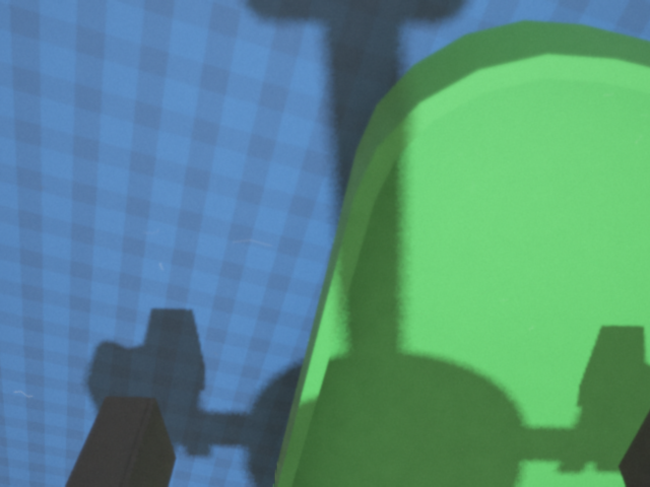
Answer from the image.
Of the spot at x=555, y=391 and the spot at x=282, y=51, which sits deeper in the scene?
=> I'd go with the spot at x=555, y=391.
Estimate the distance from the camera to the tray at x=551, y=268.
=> I'd estimate 14.1 centimetres.
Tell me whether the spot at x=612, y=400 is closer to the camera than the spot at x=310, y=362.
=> no
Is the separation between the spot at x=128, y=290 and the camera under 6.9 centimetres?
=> no
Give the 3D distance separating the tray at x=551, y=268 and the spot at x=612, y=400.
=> approx 5.6 centimetres
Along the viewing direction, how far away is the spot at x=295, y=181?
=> The spot at x=295, y=181 sits about 13.5 centimetres away.
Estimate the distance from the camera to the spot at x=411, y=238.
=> Roughly 13.9 centimetres.
